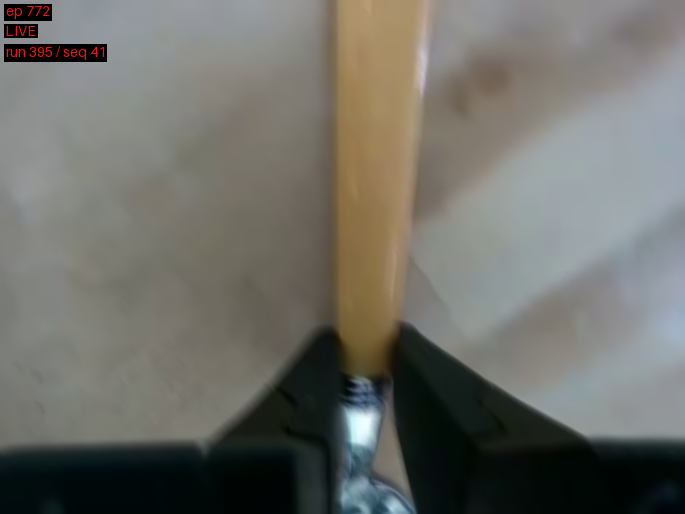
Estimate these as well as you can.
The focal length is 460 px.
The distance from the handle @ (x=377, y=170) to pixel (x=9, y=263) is 7.2 cm.
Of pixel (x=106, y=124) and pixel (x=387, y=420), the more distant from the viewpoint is pixel (x=387, y=420).
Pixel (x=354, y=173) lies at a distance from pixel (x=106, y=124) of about 4.5 cm.
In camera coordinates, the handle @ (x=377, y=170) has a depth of 8.2 cm.
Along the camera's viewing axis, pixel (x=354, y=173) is 8.2 cm out.
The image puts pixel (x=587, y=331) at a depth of 9.8 cm.
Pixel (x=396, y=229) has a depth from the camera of 8.5 cm.
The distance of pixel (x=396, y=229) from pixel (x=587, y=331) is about 4.8 cm.
